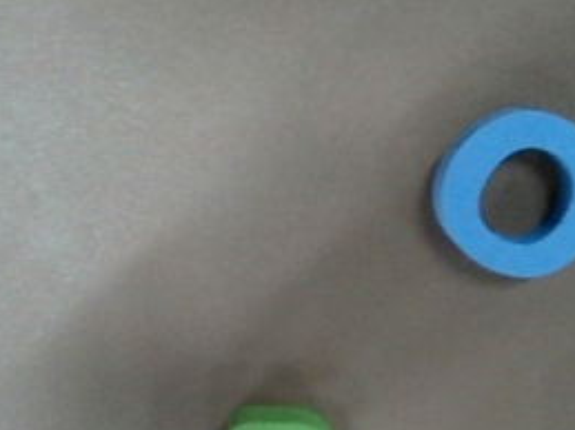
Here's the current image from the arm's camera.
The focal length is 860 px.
Query: Please tell me the depth of point (101, 362) as seen from the camera.
Result: 7.1 inches
Query: Please tell me the depth of point (449, 149) as seen from the camera.
Result: 6.7 inches
Query: Please tell me the depth of point (362, 191) as seen from the camera.
Result: 6.8 inches
Query: Please tell me the depth of point (147, 318) as seen from the camera.
Result: 7.0 inches
Query: Please tell me the depth of point (183, 105) as seen from the camera.
Result: 6.7 inches
Query: Please tell me the depth of point (498, 242) as seen from the camera.
Result: 6.6 inches
Query: Point (45, 138) — depth?
Result: 6.7 inches
Query: Work out how far point (101, 362) is from point (147, 318).
Result: 0.6 inches
